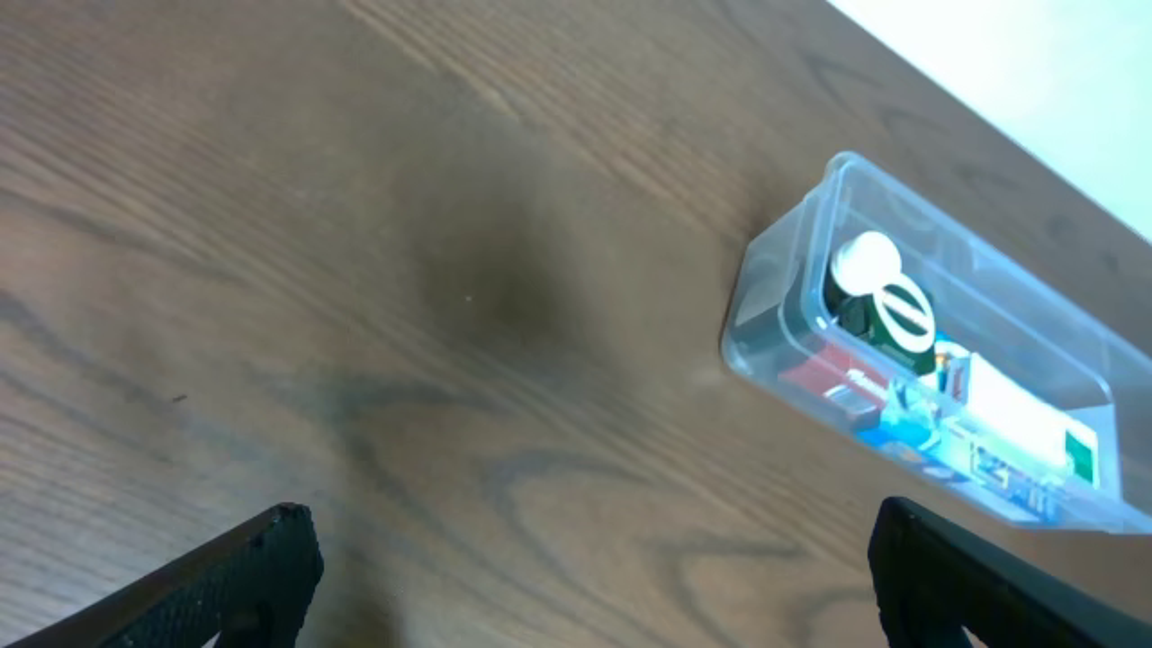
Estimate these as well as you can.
(1) Am I right that the white cap at (866, 261) is wider than 2.4 centimetres? (yes/no)
Solution: yes
(2) What's the distance from my viewpoint to the container at (1050, 371) (cm)?
Solution: approx. 45.8 centimetres
(3) Not the pixel distance, the real one: how far is the white cap at (866, 261) from the container at (1050, 371) (cm)?
Solution: approx. 27.4 centimetres
(4) Could you estimate how far the white cap at (866, 261) is from the camera (cm)?
Solution: approx. 30.9 centimetres
